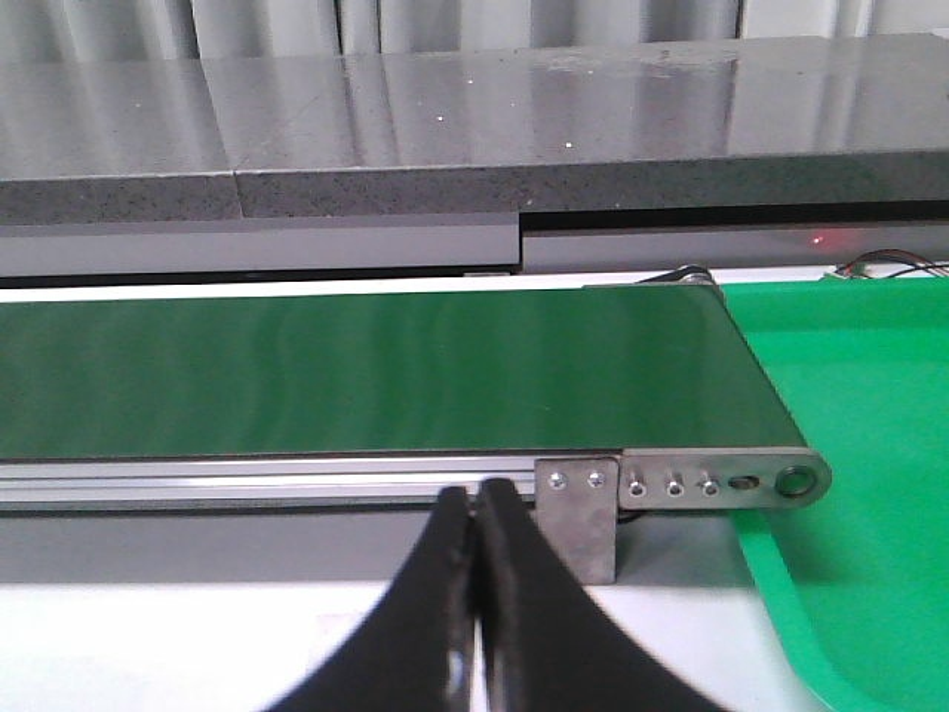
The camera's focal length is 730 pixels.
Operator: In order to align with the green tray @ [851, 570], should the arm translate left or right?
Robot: right
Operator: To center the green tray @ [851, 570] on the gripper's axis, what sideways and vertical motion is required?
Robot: right: 6.3 inches, then down: 5.3 inches
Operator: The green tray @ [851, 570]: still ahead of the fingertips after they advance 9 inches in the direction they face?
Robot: no
